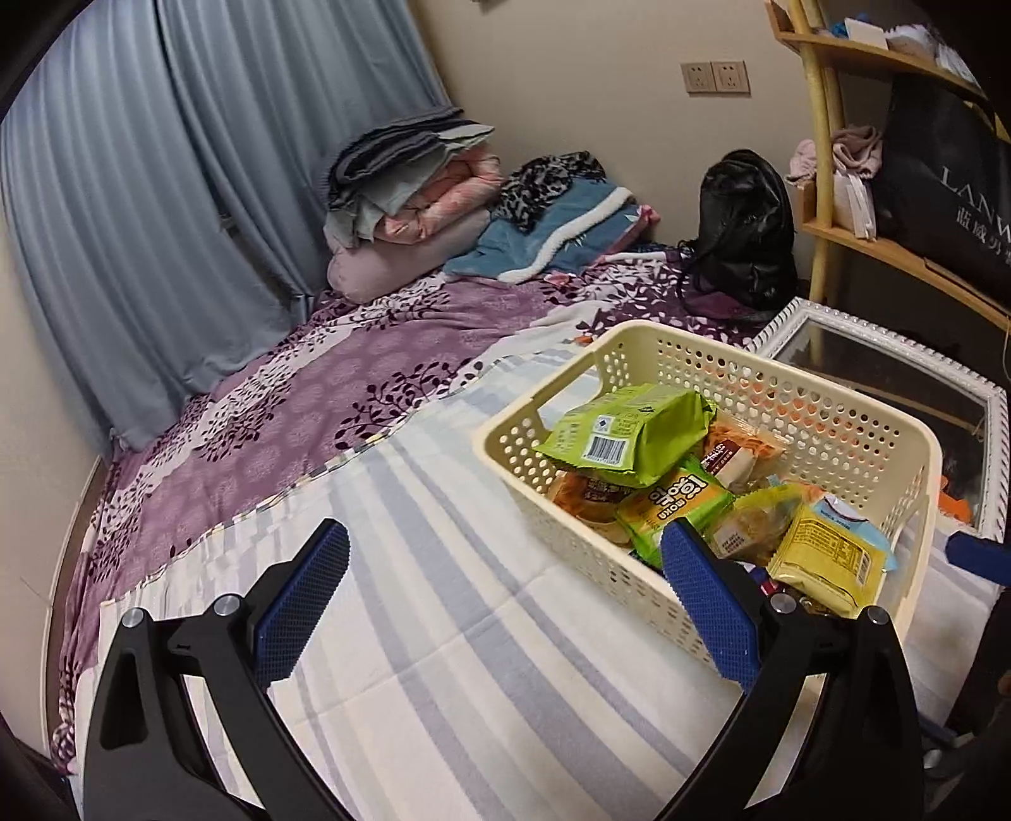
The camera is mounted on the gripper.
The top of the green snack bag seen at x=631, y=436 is 11.1 cm above the bed.
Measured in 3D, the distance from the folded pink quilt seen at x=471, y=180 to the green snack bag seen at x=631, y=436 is 114.7 cm.
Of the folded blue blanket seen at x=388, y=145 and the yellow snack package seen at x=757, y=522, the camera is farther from the folded blue blanket.
